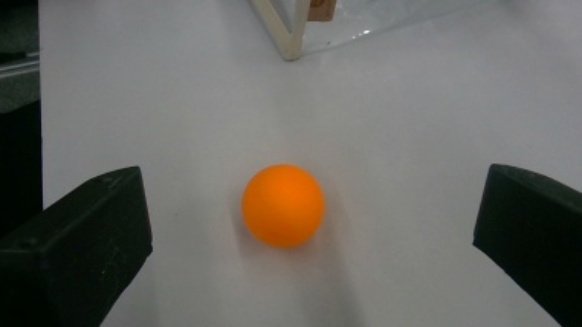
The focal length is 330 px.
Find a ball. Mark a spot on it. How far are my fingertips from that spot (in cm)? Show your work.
Where the fingertips would meet: pixel (314, 202), depth ≈ 11.2 cm
Ball: pixel (283, 205), depth ≈ 15.0 cm
Ahead = object depth - fingertip depth = 15.0 - 11.2 = 3.8 cm
Right of the fingertips ≈ -1.1 cm
Down from the fingertips ≈ 0.4 cm
Total distance = √(ahead² + right² + down²) = √(3.8² + (-1.1)² + 0.4²) = 4.0 cm
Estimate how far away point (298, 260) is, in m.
0.172
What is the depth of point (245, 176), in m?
0.193
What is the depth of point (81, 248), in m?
0.062
